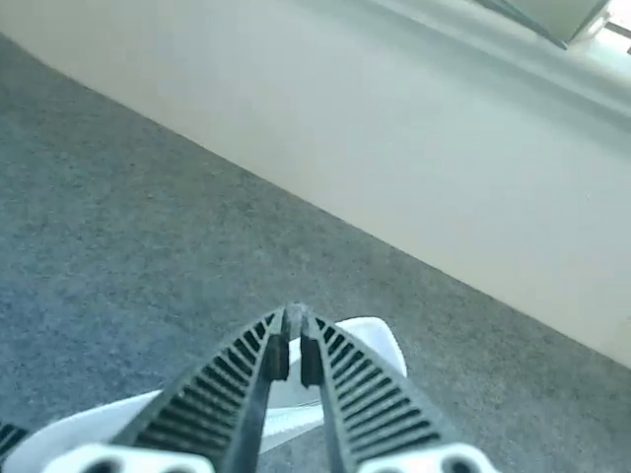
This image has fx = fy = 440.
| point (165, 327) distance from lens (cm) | 36.7 |
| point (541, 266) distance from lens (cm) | 47.8 |
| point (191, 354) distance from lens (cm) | 35.6 |
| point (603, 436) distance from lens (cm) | 41.6 |
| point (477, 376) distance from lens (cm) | 42.4 |
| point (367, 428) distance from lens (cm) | 8.4 |
